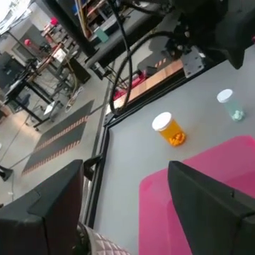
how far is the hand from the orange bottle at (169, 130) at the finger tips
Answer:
roughly 14.7 in
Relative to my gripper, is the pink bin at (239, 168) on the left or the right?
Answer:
right
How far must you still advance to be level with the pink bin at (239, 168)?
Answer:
roughly 8.0 in
